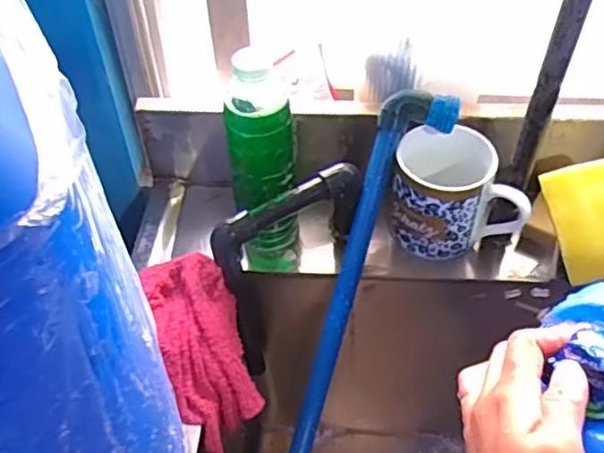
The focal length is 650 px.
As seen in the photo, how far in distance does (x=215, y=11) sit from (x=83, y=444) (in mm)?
540

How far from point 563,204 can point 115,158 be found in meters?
0.464

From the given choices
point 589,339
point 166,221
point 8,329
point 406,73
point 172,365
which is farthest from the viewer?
point 166,221

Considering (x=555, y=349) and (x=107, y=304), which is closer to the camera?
(x=107, y=304)

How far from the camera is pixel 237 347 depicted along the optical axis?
57.1 cm

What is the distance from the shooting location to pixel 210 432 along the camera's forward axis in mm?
537

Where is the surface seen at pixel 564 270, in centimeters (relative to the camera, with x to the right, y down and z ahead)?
(23.3, 3.9, 57.9)

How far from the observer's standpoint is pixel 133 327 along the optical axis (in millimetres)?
294

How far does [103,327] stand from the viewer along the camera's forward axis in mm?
259

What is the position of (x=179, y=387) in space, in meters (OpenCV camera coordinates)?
(-0.101, 0.132, 0.534)

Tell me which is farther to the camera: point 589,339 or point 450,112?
point 450,112

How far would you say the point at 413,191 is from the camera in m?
0.578

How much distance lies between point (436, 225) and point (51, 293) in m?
0.428

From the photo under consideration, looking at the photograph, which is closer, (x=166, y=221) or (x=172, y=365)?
(x=172, y=365)

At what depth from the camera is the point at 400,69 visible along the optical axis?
614 mm

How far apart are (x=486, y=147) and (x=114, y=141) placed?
15.42 inches

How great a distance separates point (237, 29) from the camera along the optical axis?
0.716 meters

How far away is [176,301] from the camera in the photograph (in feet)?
1.930

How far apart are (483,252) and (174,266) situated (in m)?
0.306

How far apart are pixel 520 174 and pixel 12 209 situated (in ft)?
1.524

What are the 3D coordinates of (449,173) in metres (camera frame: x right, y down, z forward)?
(0.143, -0.051, 0.628)

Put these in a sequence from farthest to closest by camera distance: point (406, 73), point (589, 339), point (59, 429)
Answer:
point (406, 73)
point (589, 339)
point (59, 429)

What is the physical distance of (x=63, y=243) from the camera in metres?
0.224
